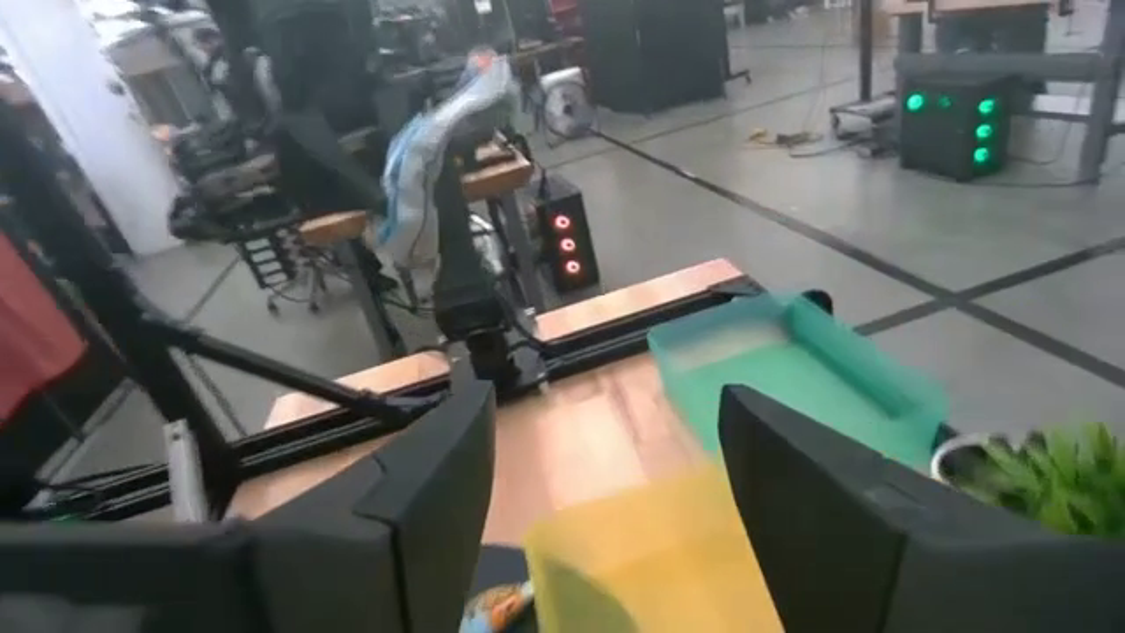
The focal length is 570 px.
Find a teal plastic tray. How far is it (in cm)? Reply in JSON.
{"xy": [763, 341], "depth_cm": 70.9}
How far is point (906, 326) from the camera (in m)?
2.086
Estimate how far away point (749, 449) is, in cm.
9.7
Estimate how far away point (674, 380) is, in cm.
63.4
